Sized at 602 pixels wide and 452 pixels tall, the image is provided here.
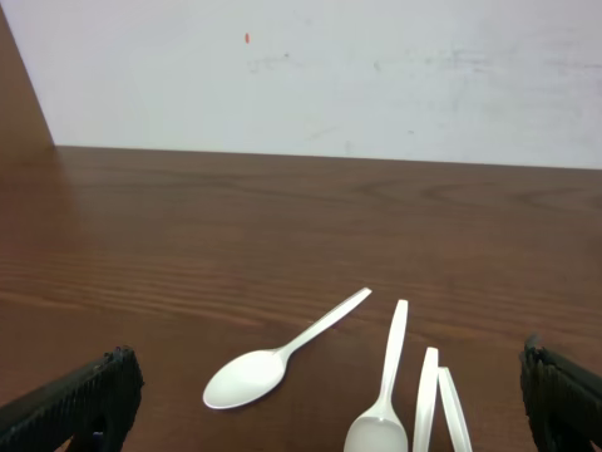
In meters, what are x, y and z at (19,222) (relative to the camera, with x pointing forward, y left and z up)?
(0.490, 0.326, 0.004)

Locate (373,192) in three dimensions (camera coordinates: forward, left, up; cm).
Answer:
(52.0, -9.3, 4.3)

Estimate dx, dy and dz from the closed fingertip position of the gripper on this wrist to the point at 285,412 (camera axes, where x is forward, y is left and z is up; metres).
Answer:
(0.173, 0.015, -0.089)

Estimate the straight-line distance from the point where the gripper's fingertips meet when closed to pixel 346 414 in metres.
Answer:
0.193

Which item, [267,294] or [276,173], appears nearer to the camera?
[267,294]

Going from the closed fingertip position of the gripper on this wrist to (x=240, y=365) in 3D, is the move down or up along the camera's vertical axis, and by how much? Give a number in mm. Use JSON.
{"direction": "down", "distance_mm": 64}

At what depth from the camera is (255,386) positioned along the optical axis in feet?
0.896

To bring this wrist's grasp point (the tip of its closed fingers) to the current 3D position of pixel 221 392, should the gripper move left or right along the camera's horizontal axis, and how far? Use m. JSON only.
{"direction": "left", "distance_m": 0.056}

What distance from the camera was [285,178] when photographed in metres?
0.561

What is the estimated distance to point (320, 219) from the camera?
471 millimetres

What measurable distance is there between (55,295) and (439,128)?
1.628ft

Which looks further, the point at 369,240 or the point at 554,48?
the point at 554,48

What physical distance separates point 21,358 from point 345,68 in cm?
47.1

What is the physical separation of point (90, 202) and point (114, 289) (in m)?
0.193

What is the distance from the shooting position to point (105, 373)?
0.278 feet

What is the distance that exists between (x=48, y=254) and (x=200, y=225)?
6.03 inches

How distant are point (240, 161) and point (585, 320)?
474mm

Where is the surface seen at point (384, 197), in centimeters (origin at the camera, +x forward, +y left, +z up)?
(50.6, -10.5, 3.5)

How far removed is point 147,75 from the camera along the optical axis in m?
0.607

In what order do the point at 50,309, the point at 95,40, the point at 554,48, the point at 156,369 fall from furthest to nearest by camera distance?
the point at 95,40 > the point at 554,48 > the point at 50,309 > the point at 156,369

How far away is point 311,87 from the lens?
56.8 centimetres

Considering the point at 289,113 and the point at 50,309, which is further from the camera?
the point at 289,113

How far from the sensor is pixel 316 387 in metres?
0.283

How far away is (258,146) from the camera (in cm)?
63.3

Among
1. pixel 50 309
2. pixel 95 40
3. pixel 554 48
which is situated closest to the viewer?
pixel 50 309

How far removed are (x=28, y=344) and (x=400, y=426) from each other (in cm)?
28.9

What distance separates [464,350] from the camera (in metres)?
0.302
